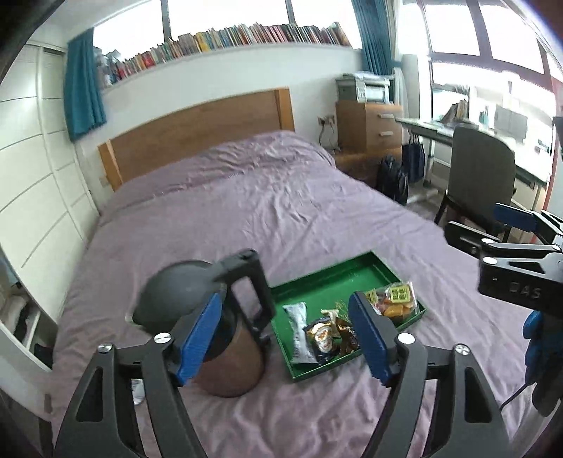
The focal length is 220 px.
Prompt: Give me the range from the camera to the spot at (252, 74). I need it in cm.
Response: Close to 130 centimetres.

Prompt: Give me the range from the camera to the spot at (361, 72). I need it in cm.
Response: Close to 143 centimetres.

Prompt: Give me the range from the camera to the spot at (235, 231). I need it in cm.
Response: Close to 71 centimetres.

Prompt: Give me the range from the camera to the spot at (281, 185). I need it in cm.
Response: Close to 97 centimetres.

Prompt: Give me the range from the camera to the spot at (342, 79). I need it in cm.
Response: Close to 145 centimetres.

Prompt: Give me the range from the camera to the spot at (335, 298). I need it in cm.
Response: Close to 47 centimetres.

